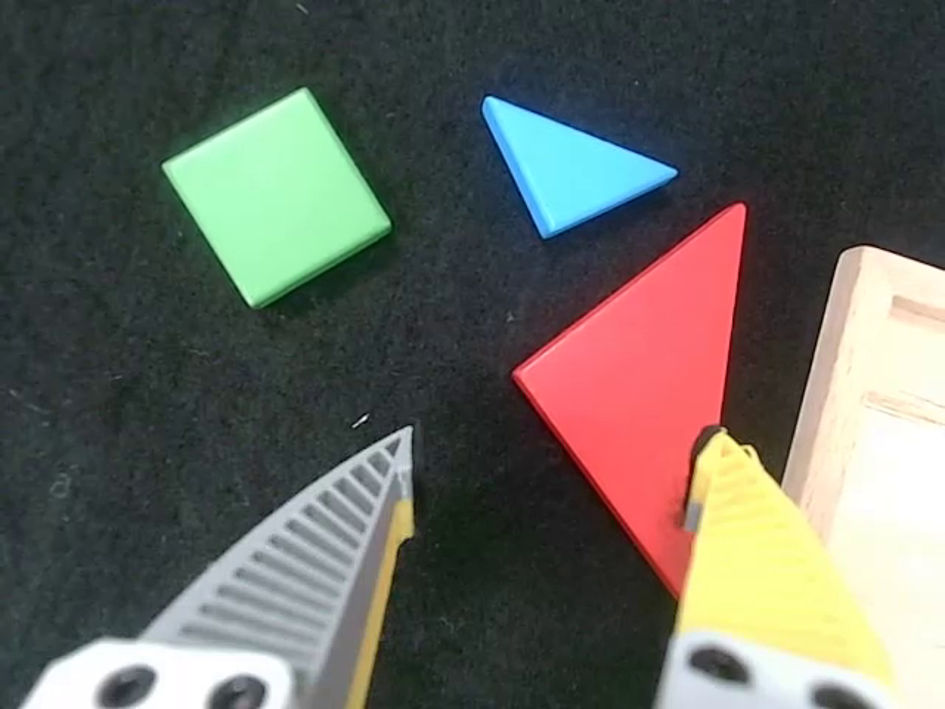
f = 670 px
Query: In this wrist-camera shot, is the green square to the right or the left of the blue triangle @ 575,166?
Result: left
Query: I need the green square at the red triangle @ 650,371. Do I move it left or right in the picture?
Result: right
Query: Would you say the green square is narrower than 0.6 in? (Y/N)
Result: N
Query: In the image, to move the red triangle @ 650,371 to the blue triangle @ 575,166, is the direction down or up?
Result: up
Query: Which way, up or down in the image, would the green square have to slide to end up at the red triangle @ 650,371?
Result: down
